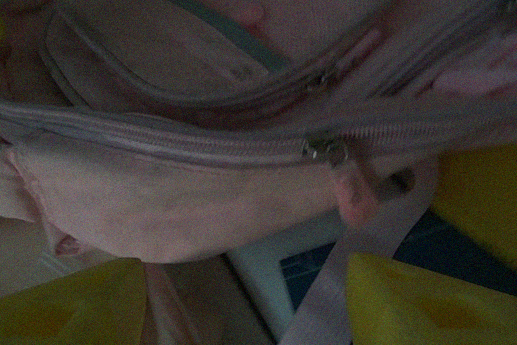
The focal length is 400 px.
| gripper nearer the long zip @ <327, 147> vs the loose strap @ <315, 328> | long zip |
